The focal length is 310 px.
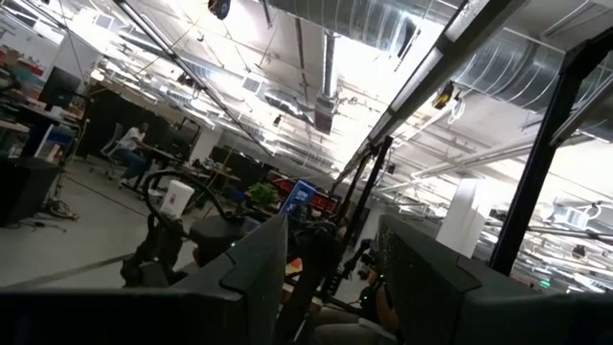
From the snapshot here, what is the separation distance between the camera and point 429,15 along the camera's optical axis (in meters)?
2.052

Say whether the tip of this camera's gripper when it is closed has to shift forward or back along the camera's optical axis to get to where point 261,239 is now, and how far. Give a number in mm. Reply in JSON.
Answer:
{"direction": "back", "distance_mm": 26}

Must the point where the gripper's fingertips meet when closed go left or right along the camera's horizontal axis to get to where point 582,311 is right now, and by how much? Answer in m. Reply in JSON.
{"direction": "right", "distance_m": 0.022}

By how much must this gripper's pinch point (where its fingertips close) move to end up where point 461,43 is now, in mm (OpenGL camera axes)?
(756, 678, -1432)

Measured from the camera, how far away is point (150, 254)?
0.553 metres

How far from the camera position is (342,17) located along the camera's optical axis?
2.305 meters

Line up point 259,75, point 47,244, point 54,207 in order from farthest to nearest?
point 259,75 → point 54,207 → point 47,244

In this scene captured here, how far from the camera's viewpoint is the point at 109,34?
199.64 inches

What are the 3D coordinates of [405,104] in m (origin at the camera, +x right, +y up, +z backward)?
(0.764, 0.551, -2.434)

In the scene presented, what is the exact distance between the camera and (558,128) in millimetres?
675

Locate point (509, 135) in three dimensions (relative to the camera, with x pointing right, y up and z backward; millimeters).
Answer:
(2370, 466, -3632)

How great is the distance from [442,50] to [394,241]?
6.297 feet

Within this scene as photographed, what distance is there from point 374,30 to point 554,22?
1.198 m

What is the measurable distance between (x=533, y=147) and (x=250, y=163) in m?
5.372

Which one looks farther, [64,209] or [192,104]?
[192,104]

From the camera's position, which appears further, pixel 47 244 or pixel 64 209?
pixel 64 209

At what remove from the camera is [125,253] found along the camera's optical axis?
10.997ft

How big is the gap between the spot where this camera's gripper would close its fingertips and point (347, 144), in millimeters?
5773

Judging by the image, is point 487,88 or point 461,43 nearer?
point 461,43

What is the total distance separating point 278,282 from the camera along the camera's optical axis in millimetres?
84

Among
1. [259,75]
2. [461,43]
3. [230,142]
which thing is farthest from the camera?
[230,142]

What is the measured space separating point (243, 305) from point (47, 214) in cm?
453.8

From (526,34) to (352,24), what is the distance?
1.255m

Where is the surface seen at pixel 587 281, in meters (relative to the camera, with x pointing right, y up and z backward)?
(4.084, -1.553, -4.489)

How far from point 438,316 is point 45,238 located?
12.820 feet

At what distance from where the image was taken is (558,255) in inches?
184.51

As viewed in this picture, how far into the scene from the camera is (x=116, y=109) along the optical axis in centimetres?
564.6
